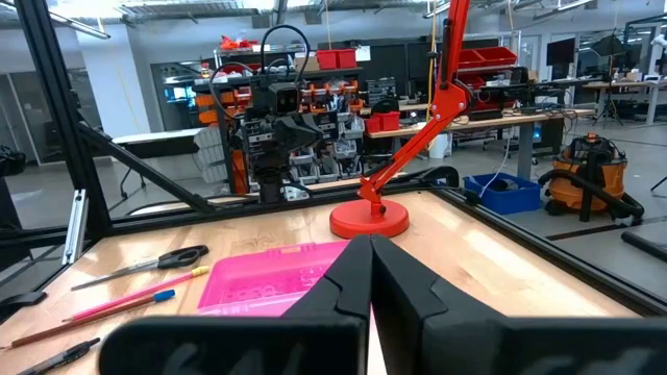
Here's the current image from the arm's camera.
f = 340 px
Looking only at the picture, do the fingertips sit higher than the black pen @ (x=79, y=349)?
Yes.

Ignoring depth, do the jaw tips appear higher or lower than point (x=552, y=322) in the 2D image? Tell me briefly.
The jaw tips are higher in the 2D image.

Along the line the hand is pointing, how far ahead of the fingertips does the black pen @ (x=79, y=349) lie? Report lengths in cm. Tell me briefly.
About 18.0 centimetres, forward only.

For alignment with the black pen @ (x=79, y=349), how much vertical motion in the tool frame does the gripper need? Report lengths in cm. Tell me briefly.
Offset is 23.1 centimetres down.

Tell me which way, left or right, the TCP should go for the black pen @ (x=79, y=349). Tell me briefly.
For the black pen @ (x=79, y=349), it's left.

